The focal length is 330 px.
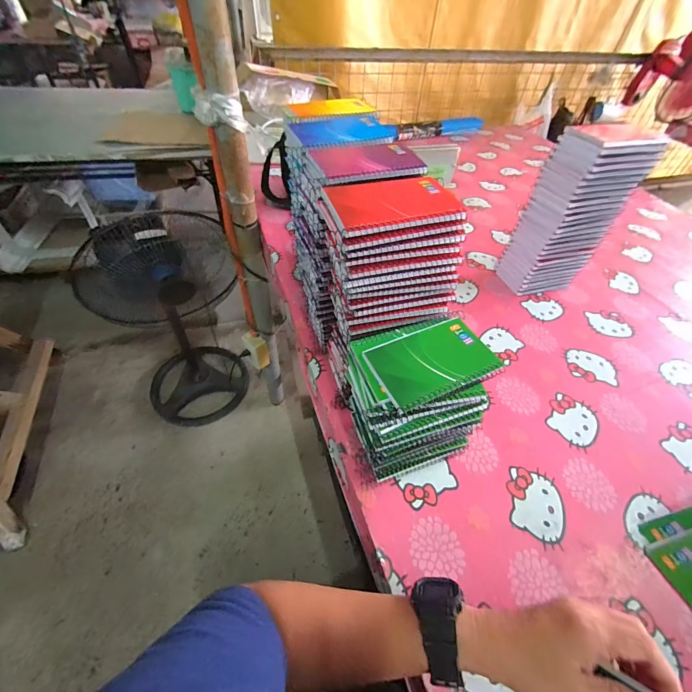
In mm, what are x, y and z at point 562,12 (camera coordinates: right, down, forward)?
(903, -1394, 1384)

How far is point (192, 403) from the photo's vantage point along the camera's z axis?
1.418 metres

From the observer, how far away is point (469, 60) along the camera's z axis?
125.4 centimetres

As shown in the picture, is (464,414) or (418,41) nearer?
(464,414)

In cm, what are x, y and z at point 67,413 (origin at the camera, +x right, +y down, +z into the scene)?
(-112.0, 27.2, 133.2)

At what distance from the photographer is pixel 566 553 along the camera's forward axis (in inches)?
15.46

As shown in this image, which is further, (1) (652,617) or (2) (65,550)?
(2) (65,550)

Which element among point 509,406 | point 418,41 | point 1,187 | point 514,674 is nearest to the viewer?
point 514,674

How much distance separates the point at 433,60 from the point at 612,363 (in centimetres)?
127.0

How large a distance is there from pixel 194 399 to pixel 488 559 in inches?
52.10

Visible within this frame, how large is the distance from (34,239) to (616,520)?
2.810m

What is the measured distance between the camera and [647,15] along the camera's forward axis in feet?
4.745

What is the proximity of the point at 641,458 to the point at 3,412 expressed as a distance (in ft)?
5.633

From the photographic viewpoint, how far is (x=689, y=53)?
1267mm

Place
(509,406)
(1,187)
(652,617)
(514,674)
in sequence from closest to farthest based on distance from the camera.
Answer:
1. (514,674)
2. (652,617)
3. (509,406)
4. (1,187)

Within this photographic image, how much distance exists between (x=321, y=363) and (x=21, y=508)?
1274 millimetres

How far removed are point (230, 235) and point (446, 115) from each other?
1.137 m

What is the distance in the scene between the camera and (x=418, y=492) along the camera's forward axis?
43.1cm

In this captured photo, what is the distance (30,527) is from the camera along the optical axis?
1065mm

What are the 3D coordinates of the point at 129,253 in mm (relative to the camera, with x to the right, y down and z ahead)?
(-609, -262, 934)

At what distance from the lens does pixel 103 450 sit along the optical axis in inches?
49.55

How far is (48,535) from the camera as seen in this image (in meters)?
1.067

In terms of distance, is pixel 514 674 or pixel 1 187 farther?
pixel 1 187
